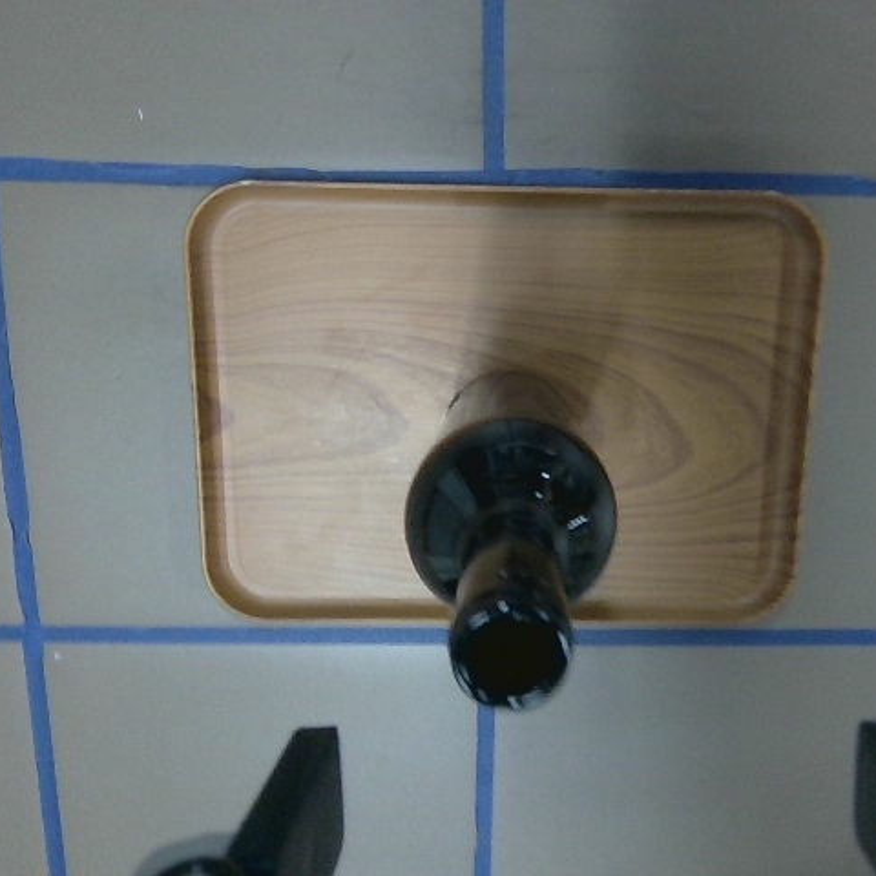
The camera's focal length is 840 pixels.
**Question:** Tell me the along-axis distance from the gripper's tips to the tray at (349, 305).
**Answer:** 26.7cm

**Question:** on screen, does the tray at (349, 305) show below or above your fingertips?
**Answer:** Above

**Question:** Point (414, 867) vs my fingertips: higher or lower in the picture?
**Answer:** Lower

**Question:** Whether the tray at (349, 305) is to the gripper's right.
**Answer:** No

